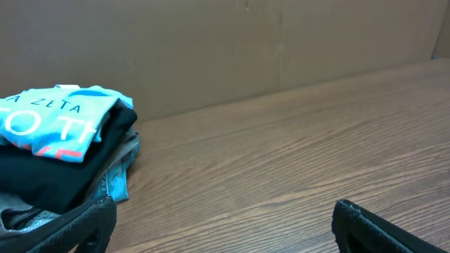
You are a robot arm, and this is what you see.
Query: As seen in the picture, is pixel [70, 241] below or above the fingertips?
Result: below
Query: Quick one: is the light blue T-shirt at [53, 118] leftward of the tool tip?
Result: yes
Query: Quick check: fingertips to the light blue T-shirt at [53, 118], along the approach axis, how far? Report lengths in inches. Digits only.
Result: 7.6
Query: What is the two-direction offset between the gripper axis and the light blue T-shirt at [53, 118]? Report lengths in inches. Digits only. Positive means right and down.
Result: (-8.6, 1.8)
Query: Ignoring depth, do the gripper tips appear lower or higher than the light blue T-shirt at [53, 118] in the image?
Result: lower
